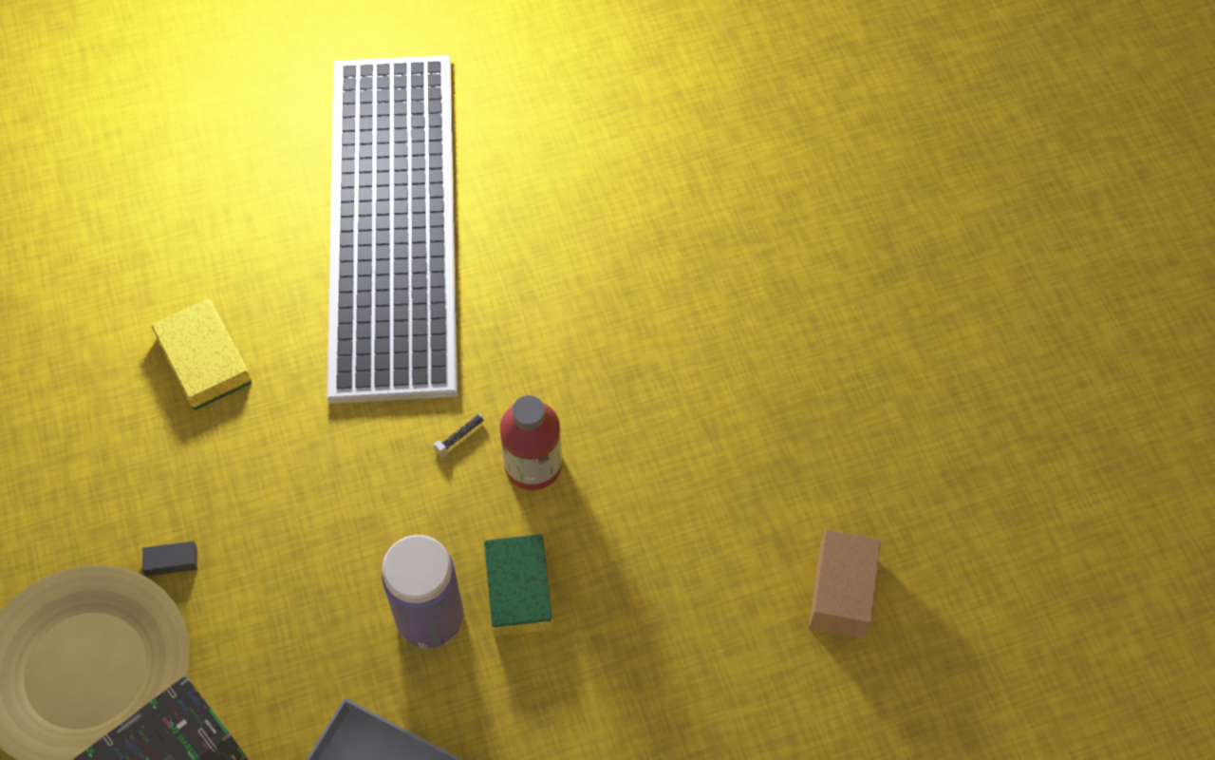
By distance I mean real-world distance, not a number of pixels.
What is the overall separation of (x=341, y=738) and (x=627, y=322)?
513 mm

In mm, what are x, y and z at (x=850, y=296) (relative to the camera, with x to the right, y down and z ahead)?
(255, -87, 1700)

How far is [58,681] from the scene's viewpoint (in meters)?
1.494

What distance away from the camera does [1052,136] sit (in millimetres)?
1801

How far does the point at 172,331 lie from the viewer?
5.408ft

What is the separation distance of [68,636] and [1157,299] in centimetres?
114.3

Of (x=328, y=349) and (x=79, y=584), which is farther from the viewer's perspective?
(x=328, y=349)

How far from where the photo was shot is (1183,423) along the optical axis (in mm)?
1628

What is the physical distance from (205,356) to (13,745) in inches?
16.33

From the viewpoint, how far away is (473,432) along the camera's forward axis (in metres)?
1.622

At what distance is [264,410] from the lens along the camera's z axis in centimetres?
163.4

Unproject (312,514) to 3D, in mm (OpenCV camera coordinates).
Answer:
(-287, 131, 1579)

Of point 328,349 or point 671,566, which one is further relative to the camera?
point 328,349

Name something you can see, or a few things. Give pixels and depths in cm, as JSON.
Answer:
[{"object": "jar", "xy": [422, 591], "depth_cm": 140.4}, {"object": "bottle", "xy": [531, 444], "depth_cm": 151.6}]

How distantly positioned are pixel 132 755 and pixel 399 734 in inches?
10.91

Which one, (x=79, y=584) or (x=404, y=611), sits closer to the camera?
(x=404, y=611)

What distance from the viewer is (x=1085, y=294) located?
1.701 meters

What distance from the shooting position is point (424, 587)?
1405 mm
